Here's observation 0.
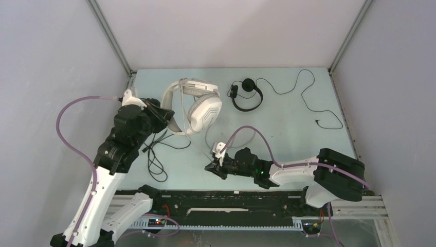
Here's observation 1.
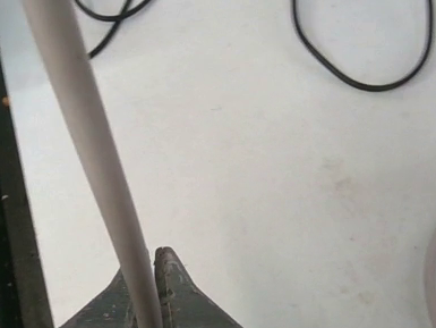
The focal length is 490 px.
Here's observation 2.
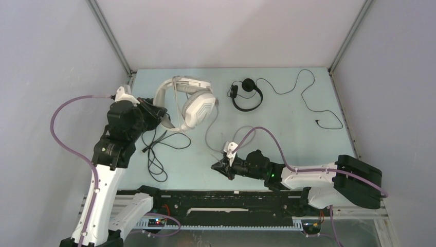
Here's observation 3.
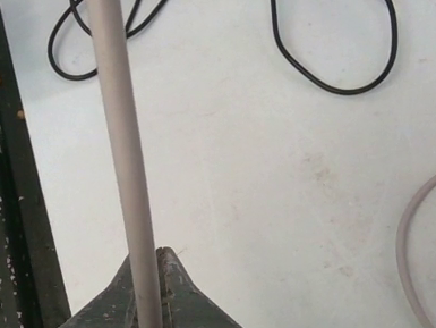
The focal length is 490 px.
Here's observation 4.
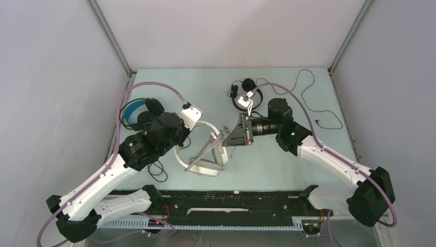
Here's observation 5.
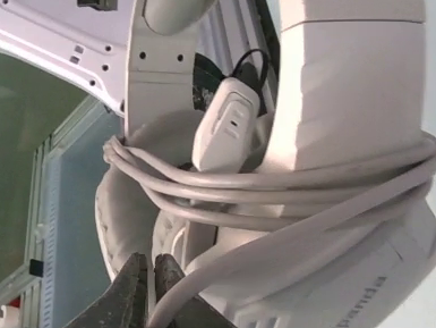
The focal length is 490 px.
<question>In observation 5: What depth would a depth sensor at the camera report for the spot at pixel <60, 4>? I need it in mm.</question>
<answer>455</answer>
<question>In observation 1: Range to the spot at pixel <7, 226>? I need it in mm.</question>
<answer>264</answer>
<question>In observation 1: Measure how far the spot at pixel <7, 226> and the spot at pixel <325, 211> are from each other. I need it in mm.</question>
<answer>176</answer>
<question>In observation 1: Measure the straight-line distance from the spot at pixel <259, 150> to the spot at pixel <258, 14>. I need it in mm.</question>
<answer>101</answer>
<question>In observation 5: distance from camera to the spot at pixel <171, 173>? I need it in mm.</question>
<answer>160</answer>
